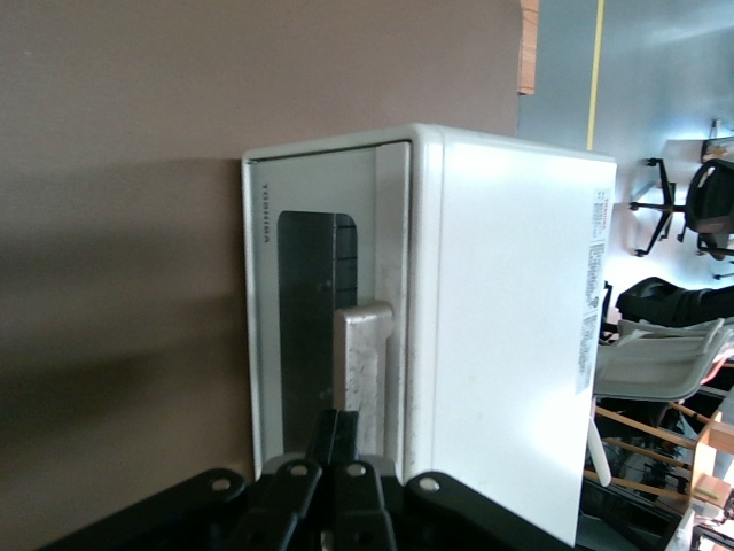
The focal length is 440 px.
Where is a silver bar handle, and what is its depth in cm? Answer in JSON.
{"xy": [364, 349], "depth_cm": 20.4}
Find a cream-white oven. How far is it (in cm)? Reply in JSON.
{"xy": [506, 323], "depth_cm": 24.7}
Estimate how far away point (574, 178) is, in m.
0.274
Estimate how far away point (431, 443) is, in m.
0.220
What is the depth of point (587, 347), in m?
0.325
